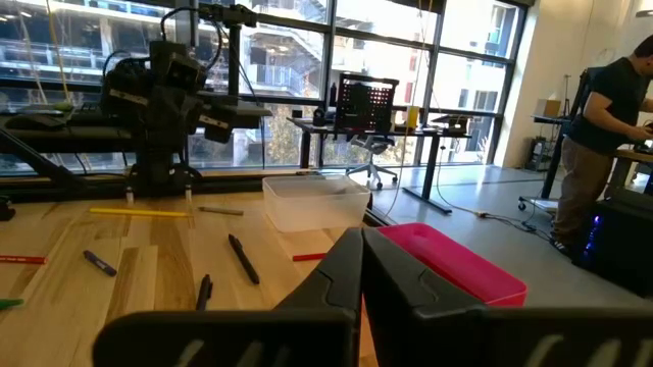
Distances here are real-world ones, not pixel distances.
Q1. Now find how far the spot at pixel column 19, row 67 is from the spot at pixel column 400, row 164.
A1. 374.6 centimetres

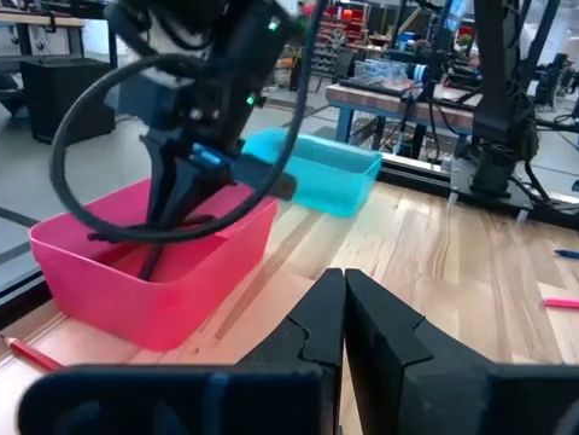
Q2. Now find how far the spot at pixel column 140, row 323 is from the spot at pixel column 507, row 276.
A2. 38.5 centimetres

